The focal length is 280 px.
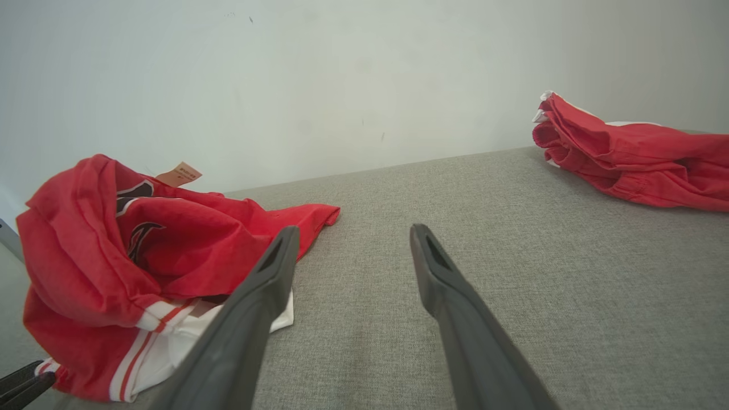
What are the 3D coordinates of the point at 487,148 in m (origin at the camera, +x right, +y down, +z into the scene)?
(0.222, -0.100, 0.504)

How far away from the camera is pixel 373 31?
432mm

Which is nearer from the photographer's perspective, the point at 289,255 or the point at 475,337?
the point at 475,337

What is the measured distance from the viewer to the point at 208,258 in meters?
0.198

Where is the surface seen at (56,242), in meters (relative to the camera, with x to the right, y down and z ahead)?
(-0.181, 0.022, 0.154)

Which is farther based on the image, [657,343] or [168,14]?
[168,14]

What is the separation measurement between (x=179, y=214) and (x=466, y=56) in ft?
1.458

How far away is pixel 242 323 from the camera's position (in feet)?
0.224

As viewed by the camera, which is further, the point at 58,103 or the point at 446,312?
the point at 58,103

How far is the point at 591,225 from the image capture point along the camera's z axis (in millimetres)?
207

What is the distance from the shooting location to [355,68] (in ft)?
1.520

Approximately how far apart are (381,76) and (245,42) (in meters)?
0.238

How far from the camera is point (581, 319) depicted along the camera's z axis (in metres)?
0.154

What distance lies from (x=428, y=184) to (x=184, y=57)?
497 millimetres

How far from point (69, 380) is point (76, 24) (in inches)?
25.45

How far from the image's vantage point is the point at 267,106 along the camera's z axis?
0.516 metres

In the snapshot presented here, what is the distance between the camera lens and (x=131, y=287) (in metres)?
0.157

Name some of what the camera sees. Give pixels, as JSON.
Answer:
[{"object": "small tan tag", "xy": [180, 174]}]
